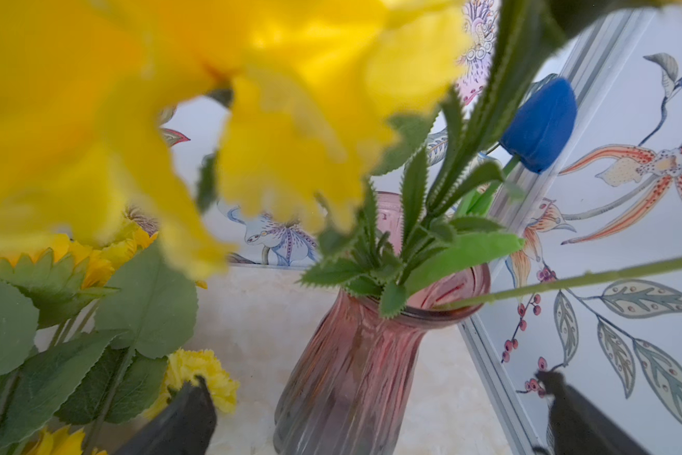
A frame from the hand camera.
the vase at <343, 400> horizontal offset from tool tip = left 2.6 cm
the yellow pompom flower at <188, 363> horizontal offset from tool tip = left 15.3 cm
the stem at <11, 380> horizontal offset from tool tip = left 22.8 cm
remaining stroke from the gripper tips to the yellow pompom flower at <188, 363> = 13.4 cm
fingers to the stem at <11, 380> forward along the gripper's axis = 8.4 cm
